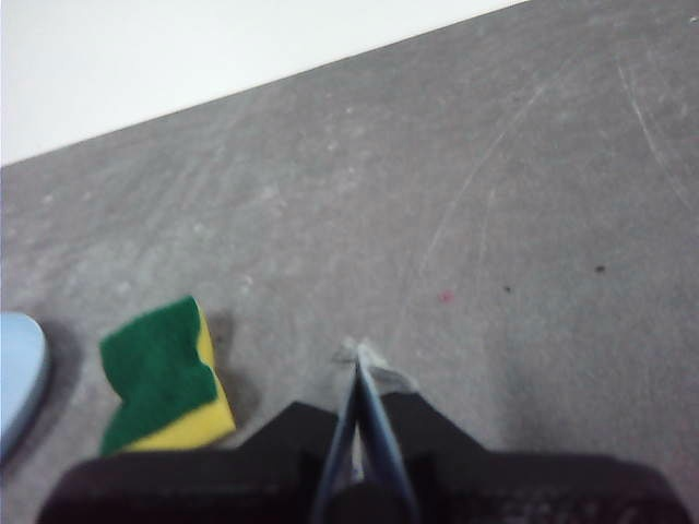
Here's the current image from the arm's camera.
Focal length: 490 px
To land the fingertips on the cloth at 167,377, translate the gripper 10.7 centimetres to the left, 9.0 centimetres down and 12.1 centimetres forward.
Aiming the tool tip at the plate at 20,377 without moving forward requires 24.9 centimetres to the left and 14.0 centimetres down.
Only counting the approach direction, the plate at 20,377 is forward of the fingertip plane by 19.3 centimetres.
